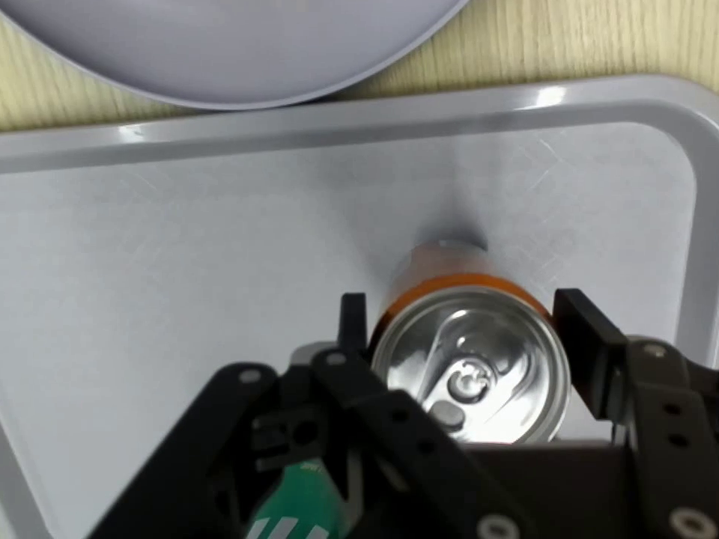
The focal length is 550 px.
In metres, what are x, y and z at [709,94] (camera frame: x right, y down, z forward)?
(0.138, -0.069, 0.214)

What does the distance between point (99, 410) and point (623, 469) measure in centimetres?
30.2

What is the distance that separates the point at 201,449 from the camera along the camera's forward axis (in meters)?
0.093

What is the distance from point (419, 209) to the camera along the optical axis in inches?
10.04

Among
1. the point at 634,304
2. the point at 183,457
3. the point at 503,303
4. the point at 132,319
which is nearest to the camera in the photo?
the point at 183,457

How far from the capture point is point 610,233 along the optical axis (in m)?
0.253

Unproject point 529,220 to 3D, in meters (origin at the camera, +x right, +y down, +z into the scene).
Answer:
(0.079, -0.023, 0.253)

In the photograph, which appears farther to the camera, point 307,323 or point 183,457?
point 307,323

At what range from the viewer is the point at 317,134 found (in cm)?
23.7

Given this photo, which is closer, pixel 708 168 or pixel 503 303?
pixel 503 303

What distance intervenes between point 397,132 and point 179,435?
173 mm

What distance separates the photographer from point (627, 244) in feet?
0.835

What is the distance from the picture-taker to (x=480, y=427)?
15.3cm

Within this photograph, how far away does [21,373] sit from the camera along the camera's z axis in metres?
0.310

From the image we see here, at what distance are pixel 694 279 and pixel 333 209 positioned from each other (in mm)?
172

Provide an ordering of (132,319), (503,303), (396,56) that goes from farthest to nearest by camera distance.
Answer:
(132,319) > (396,56) > (503,303)

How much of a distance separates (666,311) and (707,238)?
0.041 m

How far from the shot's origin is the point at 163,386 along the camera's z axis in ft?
1.004

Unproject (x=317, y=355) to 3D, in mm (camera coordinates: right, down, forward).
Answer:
(-10, 20, 126)

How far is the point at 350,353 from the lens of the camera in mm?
125

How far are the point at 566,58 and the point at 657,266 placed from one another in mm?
107

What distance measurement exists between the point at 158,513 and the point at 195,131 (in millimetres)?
186
